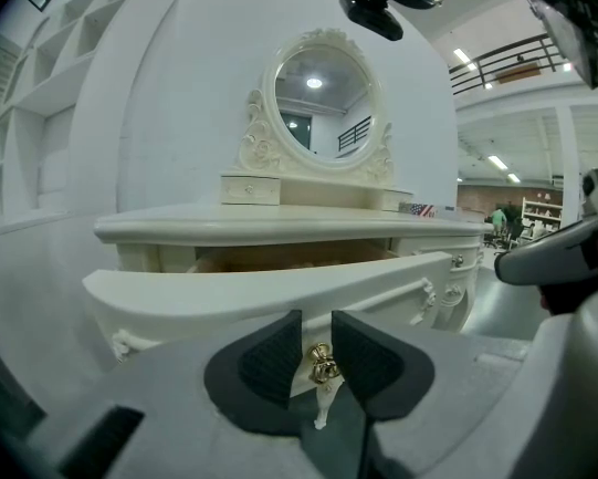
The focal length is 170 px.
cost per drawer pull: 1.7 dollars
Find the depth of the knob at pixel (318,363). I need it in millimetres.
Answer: 117
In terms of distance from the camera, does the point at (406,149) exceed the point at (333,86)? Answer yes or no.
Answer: Yes
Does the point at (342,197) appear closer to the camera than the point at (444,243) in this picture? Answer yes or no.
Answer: No
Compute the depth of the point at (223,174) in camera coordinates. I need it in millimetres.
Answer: 434
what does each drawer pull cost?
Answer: 1.7 dollars
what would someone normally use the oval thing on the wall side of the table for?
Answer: it's for looking at your own reflection, like when doing hair or makeup.
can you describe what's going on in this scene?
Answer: a gripper is right in front of a cream-white vanity with an ornate oval mirror, and its wide middle drawer is pulled open. there are white shelves off to the left, and a big bright room with ceiling lights and an upper railing on the right.
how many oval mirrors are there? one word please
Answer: one
